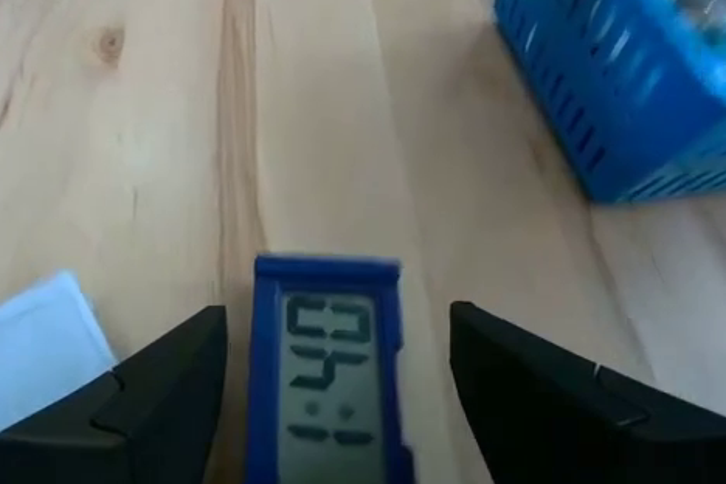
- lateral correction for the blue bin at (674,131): right
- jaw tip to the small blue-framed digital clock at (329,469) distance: 2.7 cm
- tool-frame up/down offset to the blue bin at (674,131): up 4.1 cm
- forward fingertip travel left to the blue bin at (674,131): 2.1 cm
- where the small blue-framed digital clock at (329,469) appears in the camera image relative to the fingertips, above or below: below
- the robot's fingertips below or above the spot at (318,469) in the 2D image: above
